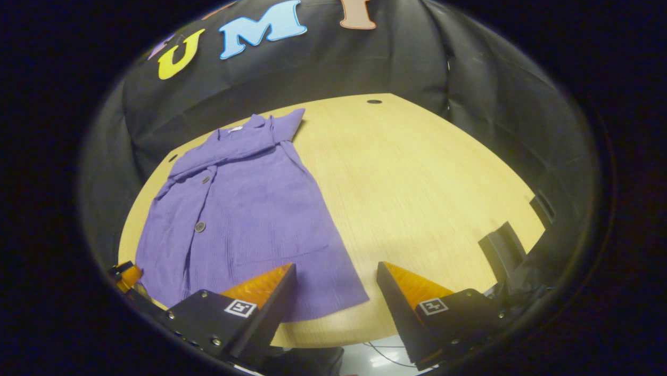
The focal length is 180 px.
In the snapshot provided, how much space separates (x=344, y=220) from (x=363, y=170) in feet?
0.321

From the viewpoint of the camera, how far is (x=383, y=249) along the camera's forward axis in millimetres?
157

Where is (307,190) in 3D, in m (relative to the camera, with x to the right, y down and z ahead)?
(-0.034, 0.004, 0.223)

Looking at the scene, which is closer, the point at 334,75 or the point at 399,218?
the point at 399,218

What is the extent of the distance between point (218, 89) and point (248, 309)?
2.576ft

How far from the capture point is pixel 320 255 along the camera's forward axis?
0.514 feet

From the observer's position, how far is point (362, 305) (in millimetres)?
116

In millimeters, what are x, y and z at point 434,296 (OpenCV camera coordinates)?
(62, 76, 72)

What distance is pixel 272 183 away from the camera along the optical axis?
9.51 inches

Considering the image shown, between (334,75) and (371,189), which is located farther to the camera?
(334,75)

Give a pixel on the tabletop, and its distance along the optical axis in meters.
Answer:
(421, 183), 0.217 meters

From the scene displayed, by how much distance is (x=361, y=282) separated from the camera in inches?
5.24

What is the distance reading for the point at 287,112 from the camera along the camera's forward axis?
53.3 centimetres

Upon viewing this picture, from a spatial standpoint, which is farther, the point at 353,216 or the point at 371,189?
the point at 371,189

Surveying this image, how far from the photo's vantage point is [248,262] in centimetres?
15.0

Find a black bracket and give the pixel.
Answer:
(501,247)

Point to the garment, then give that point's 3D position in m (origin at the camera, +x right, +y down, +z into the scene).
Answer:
(250, 209), at (-0.109, 0.032, 0.205)

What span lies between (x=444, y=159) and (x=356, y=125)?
8.57 inches

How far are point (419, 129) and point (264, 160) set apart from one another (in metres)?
0.343

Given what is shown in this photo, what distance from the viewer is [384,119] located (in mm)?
394
